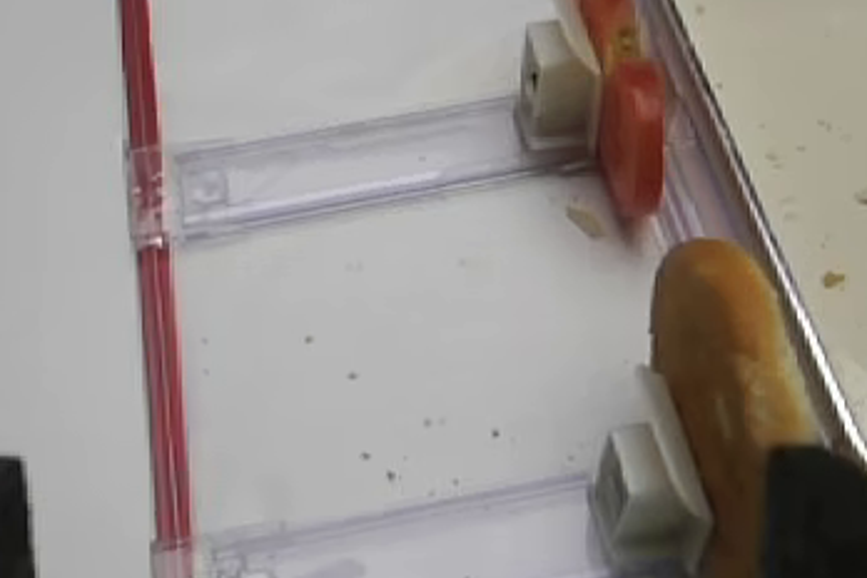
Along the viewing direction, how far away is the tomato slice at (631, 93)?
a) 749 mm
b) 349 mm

b) 349 mm

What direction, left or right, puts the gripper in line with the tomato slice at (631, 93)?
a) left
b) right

b) right

